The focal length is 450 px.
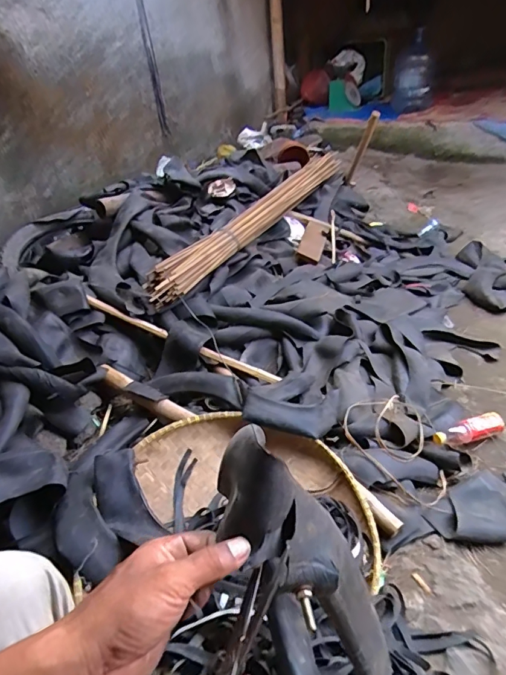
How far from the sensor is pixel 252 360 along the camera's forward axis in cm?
129.1

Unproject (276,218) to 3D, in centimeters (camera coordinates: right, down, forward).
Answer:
(8.7, -43.4, 163.2)

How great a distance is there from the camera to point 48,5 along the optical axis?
61.11 inches

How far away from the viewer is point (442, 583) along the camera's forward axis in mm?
839

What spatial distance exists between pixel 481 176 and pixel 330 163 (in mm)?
1007

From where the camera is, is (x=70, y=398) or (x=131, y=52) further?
(x=131, y=52)

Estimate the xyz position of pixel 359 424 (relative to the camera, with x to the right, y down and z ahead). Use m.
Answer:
(0.266, 0.218, 1.111)

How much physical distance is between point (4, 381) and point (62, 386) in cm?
12.4

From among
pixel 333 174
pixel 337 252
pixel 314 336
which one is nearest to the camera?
pixel 314 336

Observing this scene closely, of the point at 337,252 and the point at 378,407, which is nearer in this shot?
the point at 378,407

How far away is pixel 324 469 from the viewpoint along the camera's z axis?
0.961 meters

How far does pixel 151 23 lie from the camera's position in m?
2.103

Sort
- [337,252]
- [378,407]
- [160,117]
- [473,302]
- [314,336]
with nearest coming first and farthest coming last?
[378,407] < [314,336] < [473,302] < [337,252] < [160,117]

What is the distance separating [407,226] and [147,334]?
1391 millimetres

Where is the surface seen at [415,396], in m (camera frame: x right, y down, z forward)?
(0.435, 0.159, 1.191)

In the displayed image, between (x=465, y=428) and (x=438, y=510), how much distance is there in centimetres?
24.3

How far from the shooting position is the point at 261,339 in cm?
129.7

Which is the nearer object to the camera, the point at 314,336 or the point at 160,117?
the point at 314,336

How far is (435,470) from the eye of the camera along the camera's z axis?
103.0cm

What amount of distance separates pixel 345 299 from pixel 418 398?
1.352ft

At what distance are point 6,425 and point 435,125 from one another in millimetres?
2626

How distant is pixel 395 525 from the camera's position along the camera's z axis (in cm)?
89.5

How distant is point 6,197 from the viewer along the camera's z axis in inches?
56.19
